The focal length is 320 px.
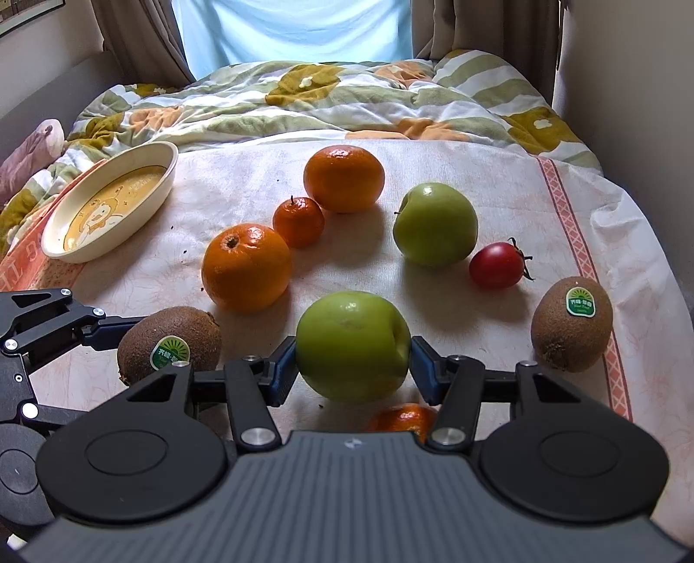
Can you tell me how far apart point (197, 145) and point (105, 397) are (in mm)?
795

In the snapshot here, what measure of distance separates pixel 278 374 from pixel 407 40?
1.53m

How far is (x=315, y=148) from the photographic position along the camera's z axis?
0.33 m

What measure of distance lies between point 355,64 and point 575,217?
3.779 feet

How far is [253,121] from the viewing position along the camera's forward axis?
779 mm

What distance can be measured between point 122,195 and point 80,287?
0.14 meters

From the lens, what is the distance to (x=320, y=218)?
8.90 inches

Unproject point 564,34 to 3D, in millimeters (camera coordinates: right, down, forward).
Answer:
(825, -899, 790)

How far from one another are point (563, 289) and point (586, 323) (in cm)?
2.7

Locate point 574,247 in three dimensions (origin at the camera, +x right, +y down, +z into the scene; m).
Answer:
(0.177, -0.015, 0.212)

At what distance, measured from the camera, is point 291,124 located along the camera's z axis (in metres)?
0.76

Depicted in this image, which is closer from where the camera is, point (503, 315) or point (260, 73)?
point (503, 315)

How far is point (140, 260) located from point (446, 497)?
29.0 cm

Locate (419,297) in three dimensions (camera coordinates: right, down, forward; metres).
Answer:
(0.042, 0.020, 0.199)

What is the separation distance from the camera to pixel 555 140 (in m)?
0.59

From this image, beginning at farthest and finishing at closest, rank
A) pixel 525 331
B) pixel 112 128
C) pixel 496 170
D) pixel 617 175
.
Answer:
pixel 112 128, pixel 617 175, pixel 496 170, pixel 525 331

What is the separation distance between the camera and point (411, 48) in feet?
3.60

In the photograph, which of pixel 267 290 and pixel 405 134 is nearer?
pixel 267 290

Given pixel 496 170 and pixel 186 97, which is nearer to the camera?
pixel 496 170

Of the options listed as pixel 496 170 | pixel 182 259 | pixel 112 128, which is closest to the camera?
pixel 182 259

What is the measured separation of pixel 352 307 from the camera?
0.401 ft

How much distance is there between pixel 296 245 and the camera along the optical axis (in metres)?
0.23

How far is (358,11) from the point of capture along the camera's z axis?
1.10 metres
